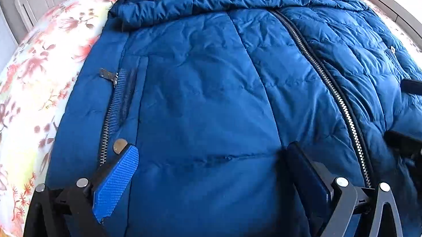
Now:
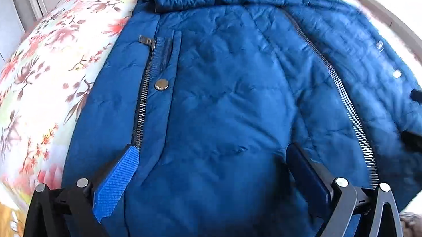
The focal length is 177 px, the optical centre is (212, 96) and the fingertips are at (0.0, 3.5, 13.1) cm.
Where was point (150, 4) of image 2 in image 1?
[119, 20]
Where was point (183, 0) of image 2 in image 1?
[152, 13]
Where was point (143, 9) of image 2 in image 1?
[110, 28]
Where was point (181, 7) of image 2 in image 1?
[151, 22]
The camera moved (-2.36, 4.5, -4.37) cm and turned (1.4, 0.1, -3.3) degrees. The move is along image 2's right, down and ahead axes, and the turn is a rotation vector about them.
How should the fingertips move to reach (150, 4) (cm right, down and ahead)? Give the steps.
Same point in image 1: (119, 20)
Lens distortion: too large to triangulate
Depth ≈ 26.6 cm
Right of the camera ≈ -10.9 cm
Down from the camera ≈ -16.1 cm
Offset = (right, down, depth) - fingertips = (-10.9, -16.1, 26.6) - (0.0, 3.5, 13.1) = (-10.9, -19.6, 13.5) cm
Between the fingers? no
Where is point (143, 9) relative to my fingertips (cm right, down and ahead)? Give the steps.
Same point in image 1: (110, 28)
Lens distortion: too large to triangulate
Depth ≈ 25.4 cm
Right of the camera ≈ -11.6 cm
Down from the camera ≈ -14.5 cm
Offset = (right, down, depth) - fingertips = (-11.6, -14.5, 25.4) - (0.0, 3.5, 13.1) = (-11.6, -18.0, 12.3) cm
Between the fingers? no
